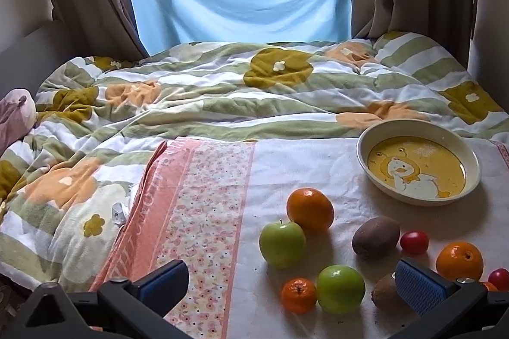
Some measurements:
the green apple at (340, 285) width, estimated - 2.0 inches.
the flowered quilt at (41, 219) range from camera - 26.4 inches.
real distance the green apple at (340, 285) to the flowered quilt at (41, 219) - 31.8 inches.
